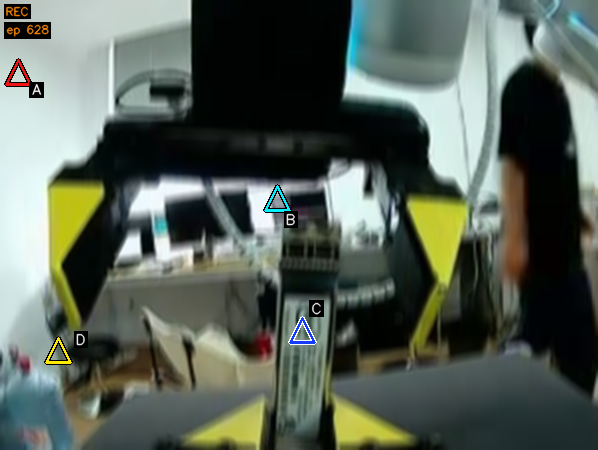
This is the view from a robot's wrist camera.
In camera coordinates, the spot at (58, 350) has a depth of 2.41 meters.
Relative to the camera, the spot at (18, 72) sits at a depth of 2.23 meters.
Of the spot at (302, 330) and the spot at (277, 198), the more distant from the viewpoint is the spot at (277, 198).
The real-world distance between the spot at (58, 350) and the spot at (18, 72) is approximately 1.94 meters.
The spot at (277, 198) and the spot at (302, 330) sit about 2.86 meters from each other.
